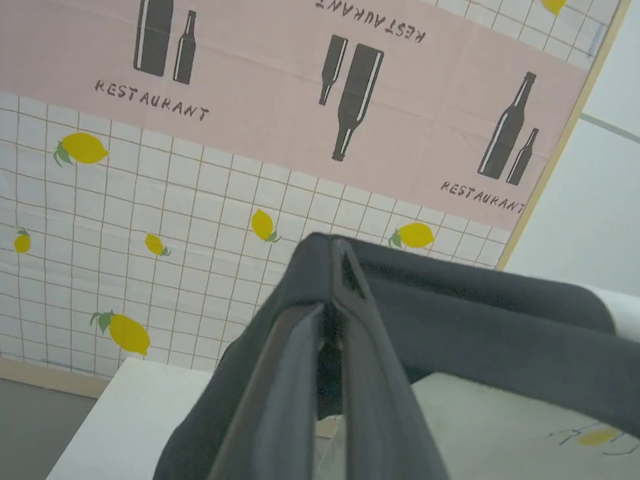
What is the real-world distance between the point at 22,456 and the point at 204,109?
0.731m

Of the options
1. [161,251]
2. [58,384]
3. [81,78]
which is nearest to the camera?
[81,78]

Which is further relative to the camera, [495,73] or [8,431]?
[8,431]

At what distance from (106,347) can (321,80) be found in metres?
0.679

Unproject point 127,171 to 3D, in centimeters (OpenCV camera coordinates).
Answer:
(-32.9, -11.8, 54.5)

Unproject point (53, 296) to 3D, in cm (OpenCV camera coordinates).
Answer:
(-52.4, 11.1, 62.3)

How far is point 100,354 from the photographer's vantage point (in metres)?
0.682

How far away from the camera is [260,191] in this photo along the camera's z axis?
0.576 meters

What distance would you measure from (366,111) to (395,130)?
61 mm

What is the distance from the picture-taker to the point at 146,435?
55.6cm

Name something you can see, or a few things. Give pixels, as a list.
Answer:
- shirt [490,314]

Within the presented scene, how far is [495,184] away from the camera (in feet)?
1.995

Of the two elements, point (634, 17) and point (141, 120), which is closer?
point (141, 120)

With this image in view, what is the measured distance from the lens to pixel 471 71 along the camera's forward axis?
53.2 centimetres

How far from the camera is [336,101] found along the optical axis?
1.746 feet

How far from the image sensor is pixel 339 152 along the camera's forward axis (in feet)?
1.851

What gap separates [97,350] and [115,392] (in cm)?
12.0

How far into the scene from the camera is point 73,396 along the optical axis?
2.369ft
